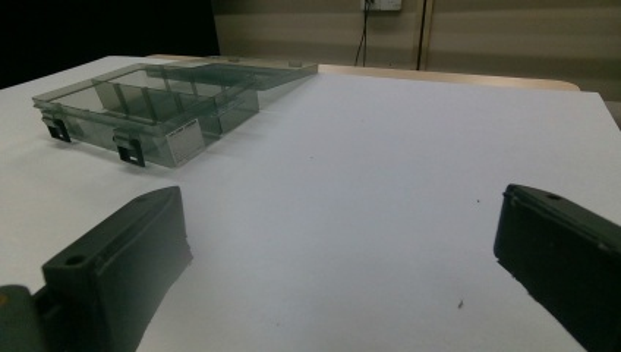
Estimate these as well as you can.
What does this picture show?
A clear plastic compartment case sits on a white table, with two dark gripper fingers in the foreground and a wall behind.
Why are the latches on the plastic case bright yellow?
The latches on the case are black, not bright yellow.
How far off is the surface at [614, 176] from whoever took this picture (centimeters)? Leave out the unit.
21.3
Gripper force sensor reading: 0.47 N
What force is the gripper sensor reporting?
The gripper force sensor reports 0.47 N.
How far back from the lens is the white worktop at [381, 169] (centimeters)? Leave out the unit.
24.2
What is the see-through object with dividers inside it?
It is a plastic storage case with compartments.
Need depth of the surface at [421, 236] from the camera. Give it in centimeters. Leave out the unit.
18.4
